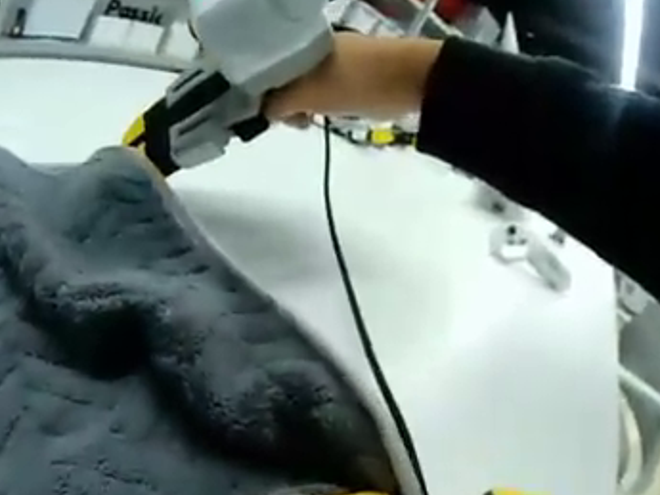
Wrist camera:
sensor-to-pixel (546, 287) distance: 48.5 cm
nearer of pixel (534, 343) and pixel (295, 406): Pixel (295, 406)
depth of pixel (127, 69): 83.3 cm
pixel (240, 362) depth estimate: 12.6 cm
